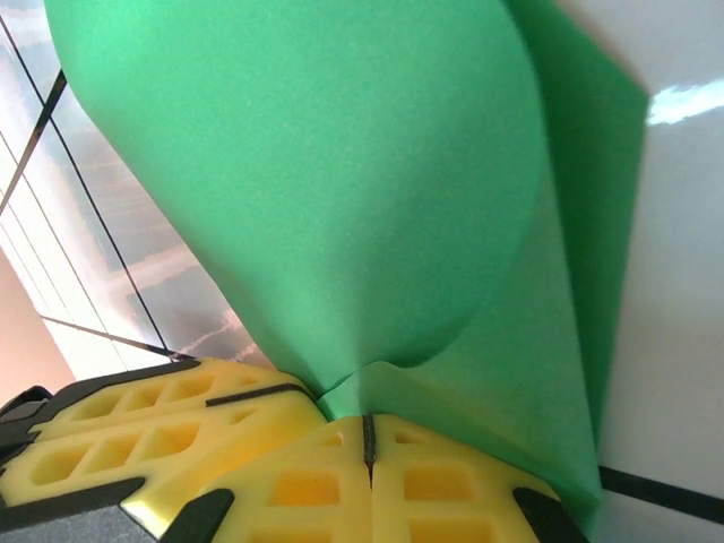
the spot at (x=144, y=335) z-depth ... 0.200m
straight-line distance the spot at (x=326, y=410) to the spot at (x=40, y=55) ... 0.141m
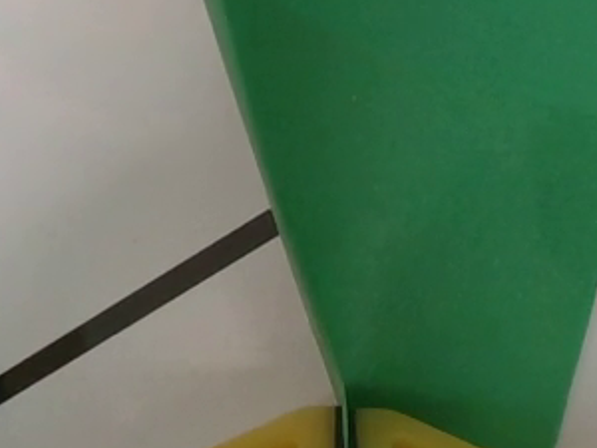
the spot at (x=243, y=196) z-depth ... 0.111m
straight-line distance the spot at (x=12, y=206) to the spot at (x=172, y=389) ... 0.039m
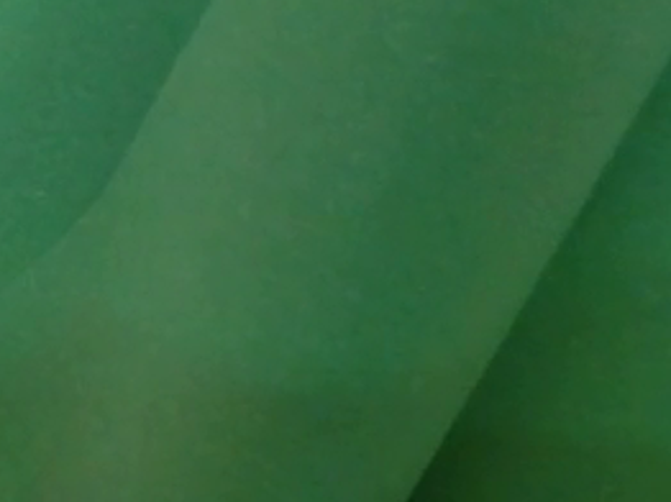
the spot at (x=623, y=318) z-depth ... 0.071m
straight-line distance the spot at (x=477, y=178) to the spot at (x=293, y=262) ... 0.014m
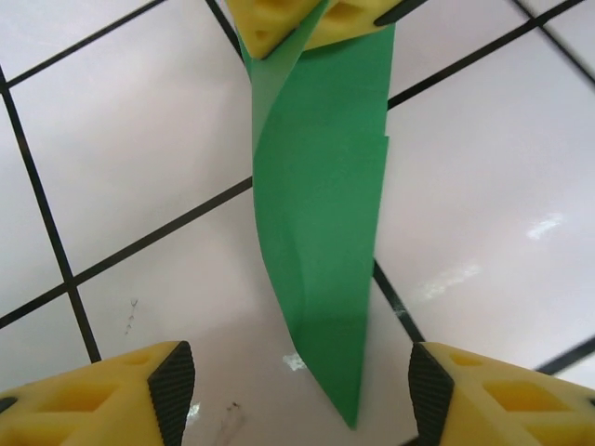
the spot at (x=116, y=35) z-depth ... 0.162m
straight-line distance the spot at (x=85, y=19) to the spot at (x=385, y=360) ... 0.193m
